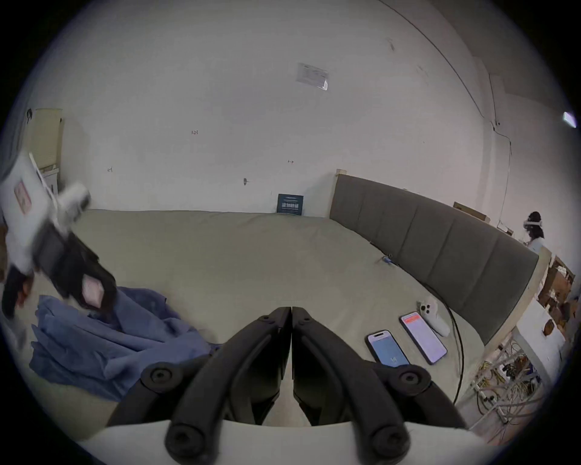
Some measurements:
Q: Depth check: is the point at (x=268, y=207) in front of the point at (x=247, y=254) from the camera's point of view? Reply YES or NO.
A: NO.
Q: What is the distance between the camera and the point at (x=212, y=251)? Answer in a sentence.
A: The camera is 54.3 cm from the point at (x=212, y=251).
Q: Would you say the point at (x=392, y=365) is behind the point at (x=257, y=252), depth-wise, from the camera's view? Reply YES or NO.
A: NO.
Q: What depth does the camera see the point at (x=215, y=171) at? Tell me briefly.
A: Roughly 92.0 cm.
